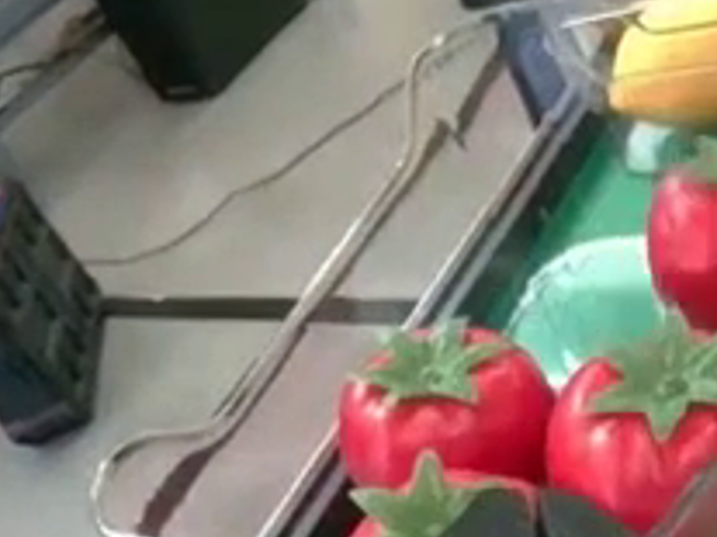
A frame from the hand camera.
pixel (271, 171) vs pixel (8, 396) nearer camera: Pixel (8, 396).
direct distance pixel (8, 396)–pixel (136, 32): 1.7m.
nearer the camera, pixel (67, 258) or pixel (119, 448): Pixel (119, 448).
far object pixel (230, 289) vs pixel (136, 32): Pixel (136, 32).
